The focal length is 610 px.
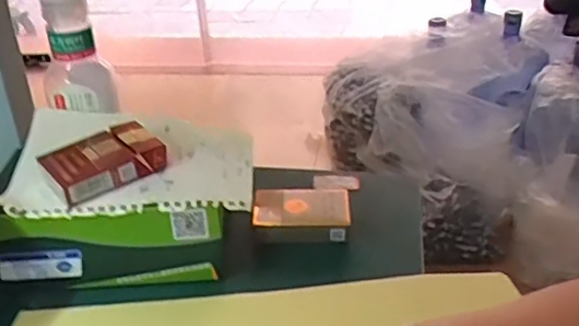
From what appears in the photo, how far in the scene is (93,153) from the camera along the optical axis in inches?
19.82

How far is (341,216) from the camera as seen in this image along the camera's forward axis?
0.56 m

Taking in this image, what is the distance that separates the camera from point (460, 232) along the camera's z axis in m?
1.52

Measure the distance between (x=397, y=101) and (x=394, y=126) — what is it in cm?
7.0

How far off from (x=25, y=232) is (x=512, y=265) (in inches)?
51.94

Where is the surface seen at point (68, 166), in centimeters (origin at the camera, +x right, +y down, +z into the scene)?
(-17.5, 0.3, 48.6)

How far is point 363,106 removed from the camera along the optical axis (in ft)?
5.36

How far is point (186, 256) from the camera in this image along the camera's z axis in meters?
0.50

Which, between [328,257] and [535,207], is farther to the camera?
[535,207]

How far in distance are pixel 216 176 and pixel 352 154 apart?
1.22 m

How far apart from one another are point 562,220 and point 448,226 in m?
0.26

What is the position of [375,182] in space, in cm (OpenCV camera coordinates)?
(8.9, 2.0, 63.7)

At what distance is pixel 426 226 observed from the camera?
1.51 m

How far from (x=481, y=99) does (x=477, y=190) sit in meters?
0.27

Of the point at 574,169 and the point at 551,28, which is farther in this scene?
the point at 551,28

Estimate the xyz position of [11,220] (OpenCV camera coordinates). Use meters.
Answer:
(-0.214, 0.044, 0.473)

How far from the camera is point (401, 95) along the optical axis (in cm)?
159.1

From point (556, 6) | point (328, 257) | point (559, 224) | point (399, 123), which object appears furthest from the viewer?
point (556, 6)

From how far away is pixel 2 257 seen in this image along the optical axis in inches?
19.45

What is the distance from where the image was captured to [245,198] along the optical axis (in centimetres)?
49.0

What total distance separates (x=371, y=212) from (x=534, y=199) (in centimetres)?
92.7

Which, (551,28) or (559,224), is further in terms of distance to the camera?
(551,28)

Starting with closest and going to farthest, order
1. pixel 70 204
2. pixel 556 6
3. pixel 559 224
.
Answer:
pixel 70 204, pixel 559 224, pixel 556 6
